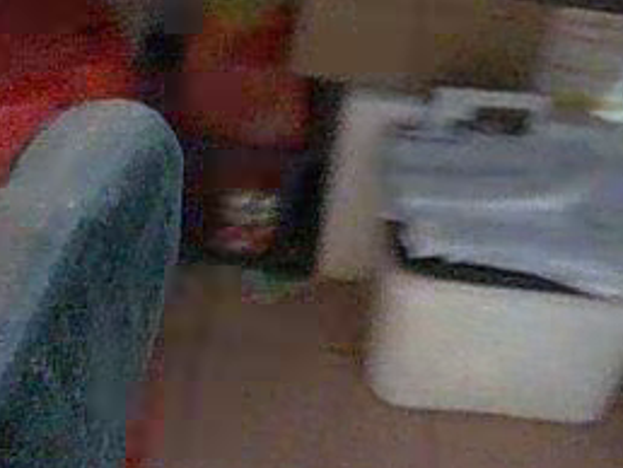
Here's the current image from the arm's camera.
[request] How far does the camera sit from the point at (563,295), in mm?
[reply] ~1018 millimetres
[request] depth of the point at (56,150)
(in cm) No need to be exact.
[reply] ~9 centimetres
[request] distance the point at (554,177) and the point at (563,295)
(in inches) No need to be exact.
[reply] ~6 inches
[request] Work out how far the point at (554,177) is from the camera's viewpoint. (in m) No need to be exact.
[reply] ~1.08 metres
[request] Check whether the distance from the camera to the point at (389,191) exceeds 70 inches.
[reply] nope
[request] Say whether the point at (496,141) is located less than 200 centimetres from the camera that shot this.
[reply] yep
